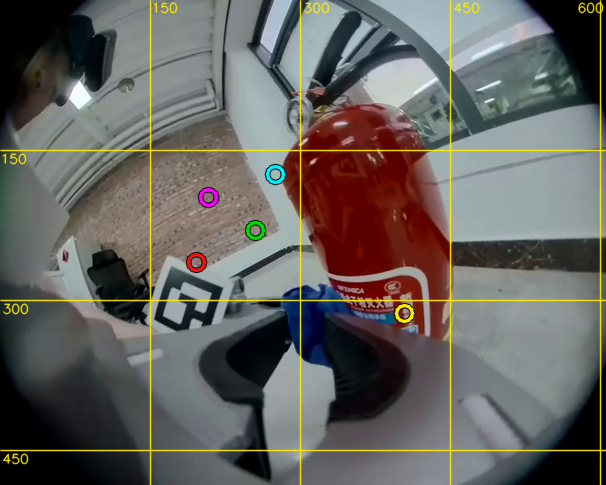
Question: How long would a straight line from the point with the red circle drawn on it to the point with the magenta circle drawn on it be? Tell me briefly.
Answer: It's about 0.90 m.

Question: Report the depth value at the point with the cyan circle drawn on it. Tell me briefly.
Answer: 1.32 m.

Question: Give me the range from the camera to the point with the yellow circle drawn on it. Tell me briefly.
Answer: About 0.09 m.

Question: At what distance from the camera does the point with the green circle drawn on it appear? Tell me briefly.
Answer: Somewhere near 1.95 m.

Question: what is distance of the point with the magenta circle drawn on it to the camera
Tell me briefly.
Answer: Approximately 1.69 m.

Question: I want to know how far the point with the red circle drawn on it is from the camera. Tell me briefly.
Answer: Close to 1.61 m.

